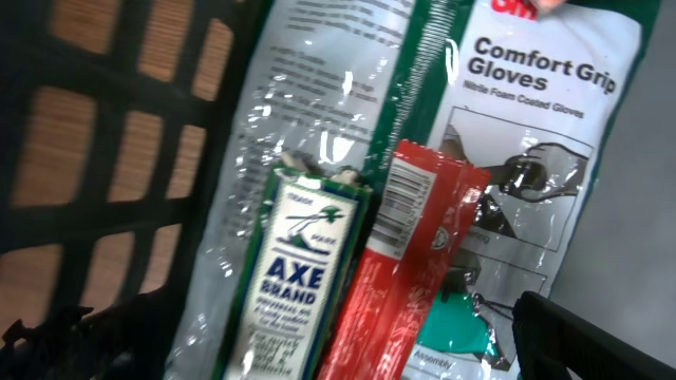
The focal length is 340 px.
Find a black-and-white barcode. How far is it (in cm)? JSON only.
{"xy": [409, 179], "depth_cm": 11.7}
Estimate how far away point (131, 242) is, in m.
0.107
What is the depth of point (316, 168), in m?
0.125
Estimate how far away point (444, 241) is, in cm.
11.6
